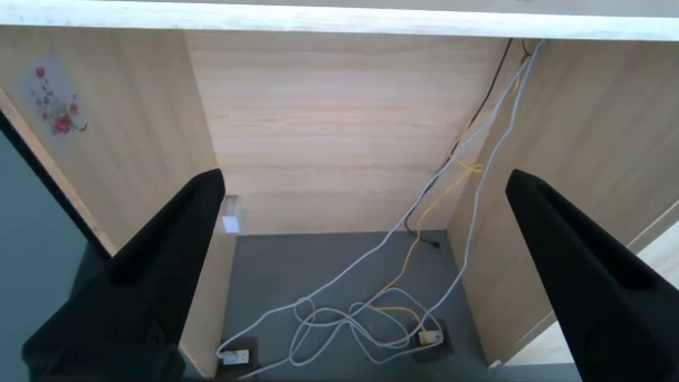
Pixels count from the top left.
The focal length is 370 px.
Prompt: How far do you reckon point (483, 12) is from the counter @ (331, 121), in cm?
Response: 67.2

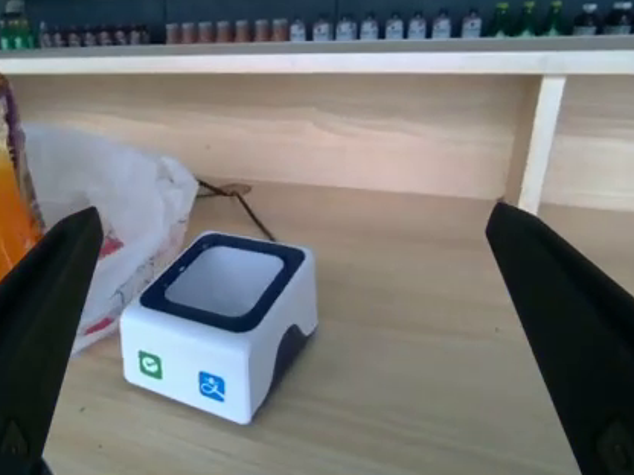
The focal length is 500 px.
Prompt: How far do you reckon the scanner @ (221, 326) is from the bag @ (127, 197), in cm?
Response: 28.7

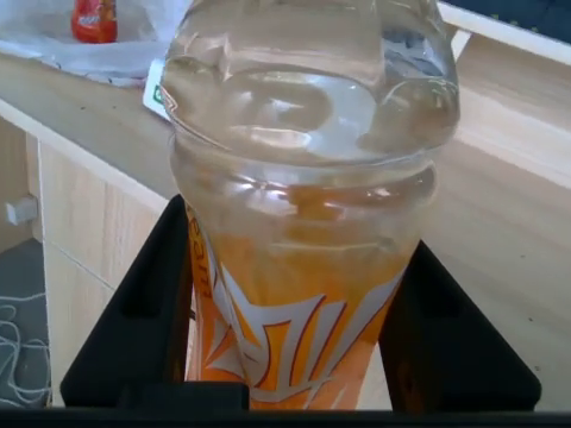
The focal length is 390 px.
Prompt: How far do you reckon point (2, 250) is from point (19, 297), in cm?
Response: 19.4

